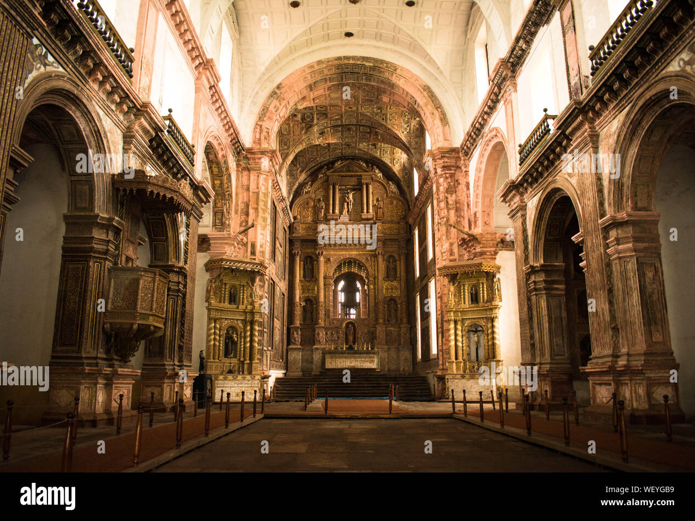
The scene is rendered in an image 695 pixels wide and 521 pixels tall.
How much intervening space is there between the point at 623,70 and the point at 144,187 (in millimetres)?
9704

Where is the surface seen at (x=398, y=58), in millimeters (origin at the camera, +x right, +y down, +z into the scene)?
(2263, -9020, 23564)

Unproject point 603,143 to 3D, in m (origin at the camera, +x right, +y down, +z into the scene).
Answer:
(5.51, -2.53, 11.35)

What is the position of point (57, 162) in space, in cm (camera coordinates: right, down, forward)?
(-579, -196, 1053)

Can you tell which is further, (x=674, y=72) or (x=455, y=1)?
(x=455, y=1)

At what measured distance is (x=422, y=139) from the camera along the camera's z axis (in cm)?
2894

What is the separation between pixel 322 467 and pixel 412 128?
81.8ft

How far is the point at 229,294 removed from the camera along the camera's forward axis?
2139 centimetres

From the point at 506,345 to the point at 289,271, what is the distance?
1689 cm

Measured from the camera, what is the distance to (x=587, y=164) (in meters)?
11.7

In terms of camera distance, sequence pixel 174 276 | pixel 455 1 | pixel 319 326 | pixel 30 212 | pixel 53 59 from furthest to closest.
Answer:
pixel 319 326, pixel 455 1, pixel 174 276, pixel 30 212, pixel 53 59

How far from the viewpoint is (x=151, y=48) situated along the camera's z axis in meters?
12.7

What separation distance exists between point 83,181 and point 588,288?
1079 cm

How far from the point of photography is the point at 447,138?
23.1 metres

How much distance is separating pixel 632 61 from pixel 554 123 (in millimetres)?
3142

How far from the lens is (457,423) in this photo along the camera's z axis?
12579 mm

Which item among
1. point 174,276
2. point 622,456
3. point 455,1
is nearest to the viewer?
point 622,456

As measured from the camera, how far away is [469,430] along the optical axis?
1085 cm

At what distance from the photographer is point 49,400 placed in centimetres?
951

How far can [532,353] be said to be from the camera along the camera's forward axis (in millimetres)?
14737

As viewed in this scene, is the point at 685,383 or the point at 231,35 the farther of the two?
the point at 231,35

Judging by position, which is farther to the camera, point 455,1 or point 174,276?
point 455,1

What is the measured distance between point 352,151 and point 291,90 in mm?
10175
